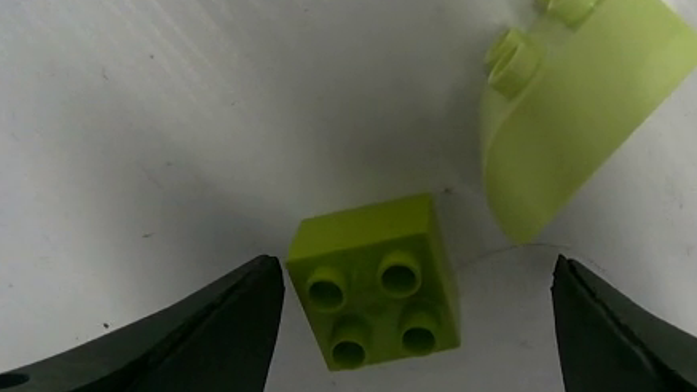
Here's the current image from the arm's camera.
When the pale sloped brick located at (587, 98) is pulled away from the square lime brick located at (370, 281), which side of the pale sloped brick located at (587, 98) goes last, left or right?
Answer: Left.
Moving rightward in the image from the square lime brick located at (370, 281), is the gripper heading away from or toward the pale sloped brick located at (587, 98)?
Answer: Toward.
With y measured downward from the top of the image, whose center has the lower y number, the pale sloped brick located at (587, 98) or the square lime brick located at (370, 281)?
Answer: The pale sloped brick.
